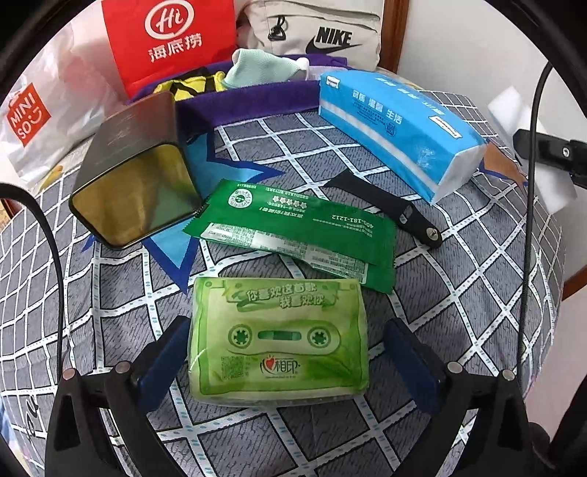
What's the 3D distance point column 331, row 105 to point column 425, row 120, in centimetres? Approximately 10 cm
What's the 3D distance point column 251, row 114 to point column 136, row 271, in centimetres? Approximately 19 cm
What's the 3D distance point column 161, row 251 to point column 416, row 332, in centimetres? Approximately 16 cm
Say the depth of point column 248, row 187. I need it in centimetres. Approximately 15 cm
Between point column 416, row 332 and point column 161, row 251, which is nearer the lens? Point column 416, row 332
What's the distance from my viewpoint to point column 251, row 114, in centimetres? Approximately 20 cm
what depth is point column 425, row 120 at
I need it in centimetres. Approximately 12 cm
